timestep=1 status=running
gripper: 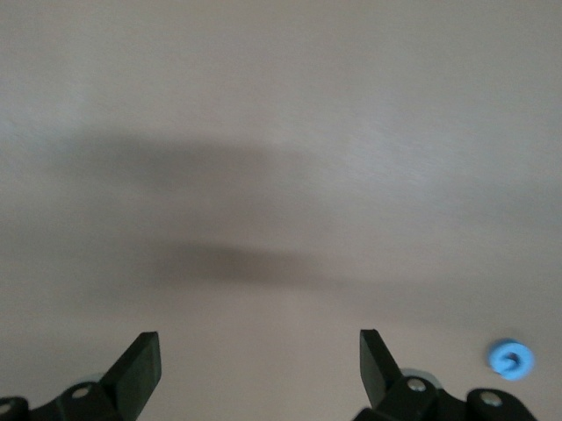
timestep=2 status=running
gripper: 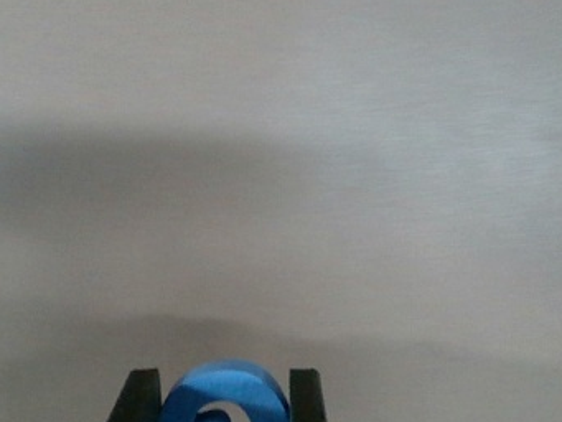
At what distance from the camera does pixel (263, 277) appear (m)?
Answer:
0.211
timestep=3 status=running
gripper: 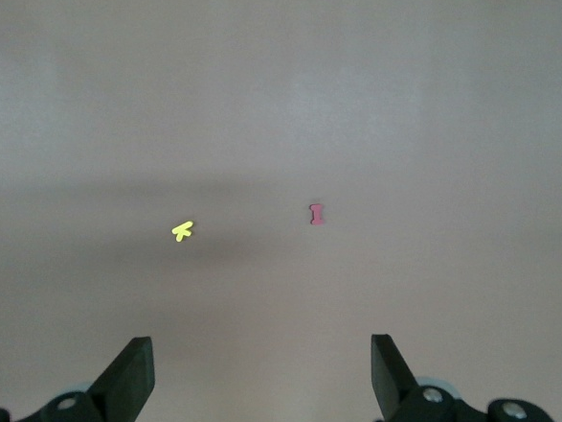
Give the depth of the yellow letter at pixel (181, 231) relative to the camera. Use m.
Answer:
0.573
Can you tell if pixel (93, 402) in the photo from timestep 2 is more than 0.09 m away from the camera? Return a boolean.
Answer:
True
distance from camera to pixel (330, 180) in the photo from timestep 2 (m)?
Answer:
0.208
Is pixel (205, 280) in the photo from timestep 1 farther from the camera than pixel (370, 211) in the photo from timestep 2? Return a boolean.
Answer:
True
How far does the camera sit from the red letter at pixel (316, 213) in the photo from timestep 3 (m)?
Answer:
0.577
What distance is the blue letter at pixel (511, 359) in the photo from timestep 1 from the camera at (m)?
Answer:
0.278
